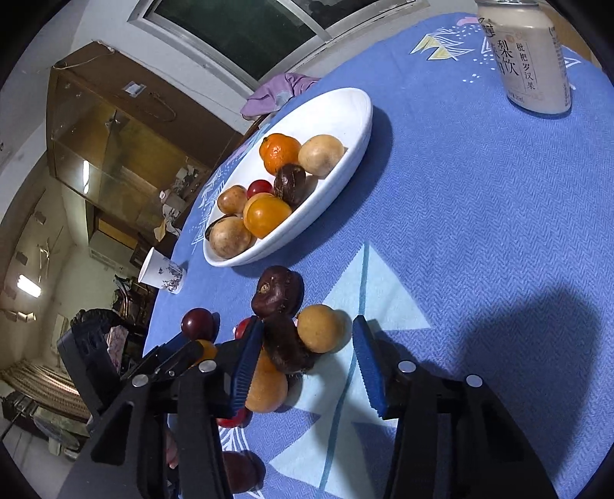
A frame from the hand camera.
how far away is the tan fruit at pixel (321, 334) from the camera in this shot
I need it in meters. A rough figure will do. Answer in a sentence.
Along the camera's viewing axis, the tan fruit at pixel (321, 334) is 0.12 meters out.

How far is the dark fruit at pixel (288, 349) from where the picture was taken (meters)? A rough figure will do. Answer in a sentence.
Looking through the camera, the dark fruit at pixel (288, 349) is about 0.12 meters away.

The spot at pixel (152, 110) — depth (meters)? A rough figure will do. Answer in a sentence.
From the viewpoint of this photo, the spot at pixel (152, 110) is 0.85 meters away.

